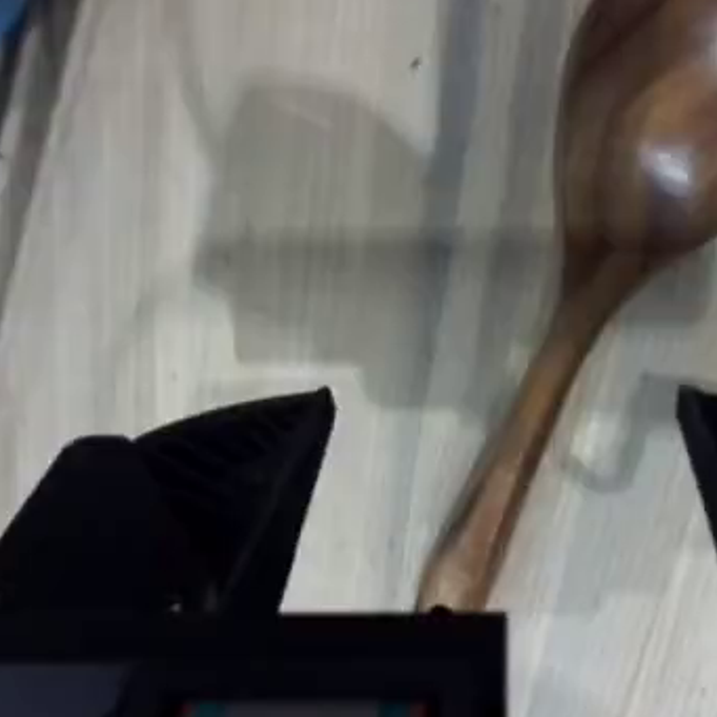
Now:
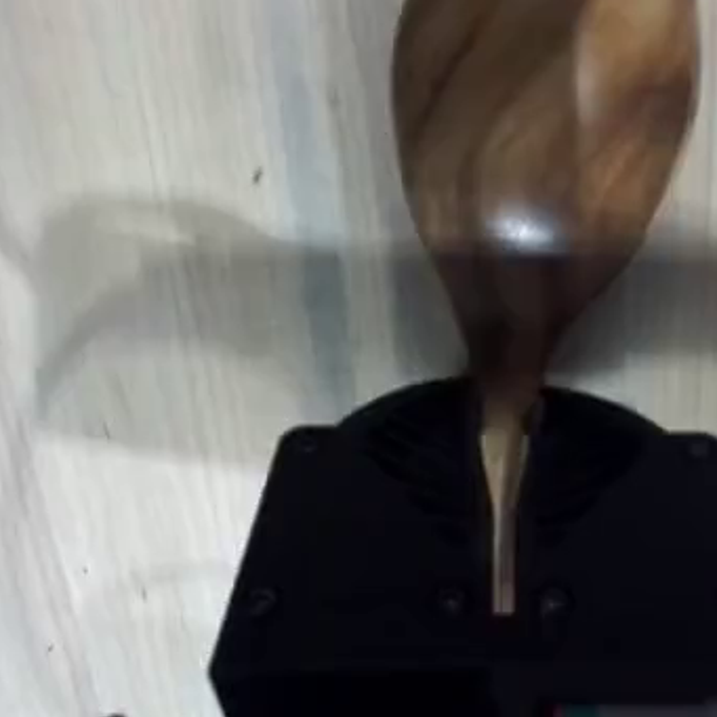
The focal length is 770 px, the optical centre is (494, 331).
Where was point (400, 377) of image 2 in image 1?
[491, 268]
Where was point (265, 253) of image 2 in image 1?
[404, 132]
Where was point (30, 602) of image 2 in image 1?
[120, 396]
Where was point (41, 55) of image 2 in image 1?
out of view
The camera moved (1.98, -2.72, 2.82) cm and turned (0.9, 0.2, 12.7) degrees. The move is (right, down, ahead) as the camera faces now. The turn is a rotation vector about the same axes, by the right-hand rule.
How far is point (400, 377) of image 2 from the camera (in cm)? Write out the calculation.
In image 1: (491, 268)
Lens distortion: small
With the camera's turn undone = (491, 268) rotated by (-0.9, -0.2, -12.7) degrees = (476, 283)
Parallax in y = 283 - 377 = -94 px
Pixels from centre = 283 - 331 = -48 px
Depth = (focal length × move down - pixels from centre × move ahead) / parallax = (770 × (-2.72) - (-48) × 2.82) / (-94) = (-2094.4 - (-135.36)) / (-94) = -1959.04 / (-94) = 20.8 cm
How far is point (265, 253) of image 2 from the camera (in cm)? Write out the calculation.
In image 1: (404, 132)
Lens distortion: small
With the camera's turn undone = (404, 132) rotated by (-0.9, -0.2, -12.7) degrees = (362, 169)
Parallax in x = 362 - 265 = 97 px
Pixels from centre = 362 - 494 = -132 px
Depth = (focal length × move right - pixels from centre × move ahead) / parallax = (770 × 1.98 - (-132) × 2.82) / 97 = (1524.6 - (-372.24)) / 97 = 1896.84 / 97 = 19.6 cm
